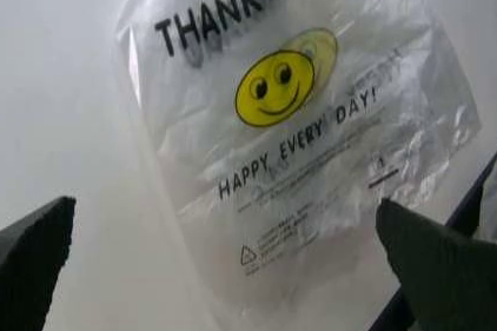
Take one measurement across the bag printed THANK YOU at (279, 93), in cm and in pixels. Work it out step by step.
Real size ≈ 35.2 cm
Opposite edges: (152, 143), (443, 31)
Apparent size = √((443 - 152)² + (143 - 31)²) = 312 px
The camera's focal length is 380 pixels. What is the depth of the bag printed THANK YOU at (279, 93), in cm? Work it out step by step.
Depth = focal length × real size / apparent size = 380 × 35.2 / 312 = 42.9 cm
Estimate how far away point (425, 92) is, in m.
0.448
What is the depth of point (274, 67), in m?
0.451
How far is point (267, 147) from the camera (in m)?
0.445
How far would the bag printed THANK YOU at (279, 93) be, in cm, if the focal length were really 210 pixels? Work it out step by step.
Depth = focal length × real size / apparent size = 210 × 35.2 / 312 = 23.7 cm
